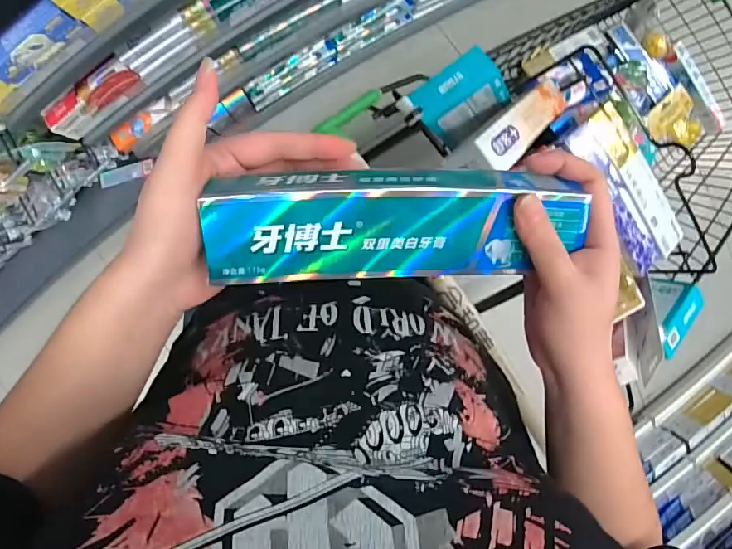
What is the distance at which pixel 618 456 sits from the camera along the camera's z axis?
1.031ft

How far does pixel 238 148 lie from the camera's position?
299mm

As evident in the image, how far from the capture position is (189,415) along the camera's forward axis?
276 mm

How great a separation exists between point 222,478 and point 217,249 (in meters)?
0.127

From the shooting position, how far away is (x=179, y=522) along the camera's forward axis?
0.181 m

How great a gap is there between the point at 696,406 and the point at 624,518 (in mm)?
1489

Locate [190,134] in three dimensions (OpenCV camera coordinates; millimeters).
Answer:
(-91, -77, 254)

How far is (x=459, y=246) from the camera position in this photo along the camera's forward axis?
29.4 cm

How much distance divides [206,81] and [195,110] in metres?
0.018

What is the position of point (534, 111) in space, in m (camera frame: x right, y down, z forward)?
(0.204, -0.200, 0.573)

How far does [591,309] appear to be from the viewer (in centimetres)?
28.9

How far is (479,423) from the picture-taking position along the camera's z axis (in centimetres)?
30.2

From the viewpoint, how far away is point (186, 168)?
0.256 m

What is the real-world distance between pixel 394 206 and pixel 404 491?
148 millimetres

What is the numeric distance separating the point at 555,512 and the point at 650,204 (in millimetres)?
490

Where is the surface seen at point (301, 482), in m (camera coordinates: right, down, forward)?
(-0.029, 0.095, 0.219)

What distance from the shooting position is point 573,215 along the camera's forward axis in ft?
0.969

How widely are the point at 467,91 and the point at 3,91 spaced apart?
21.36 inches
